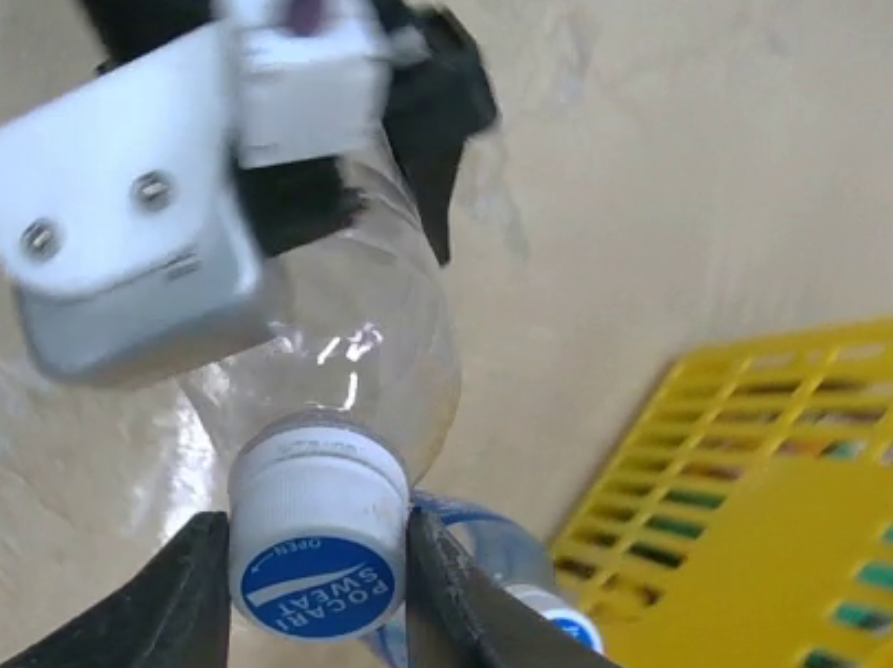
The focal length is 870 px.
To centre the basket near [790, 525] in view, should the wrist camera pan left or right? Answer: right
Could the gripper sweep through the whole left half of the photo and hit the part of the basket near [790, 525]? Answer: no
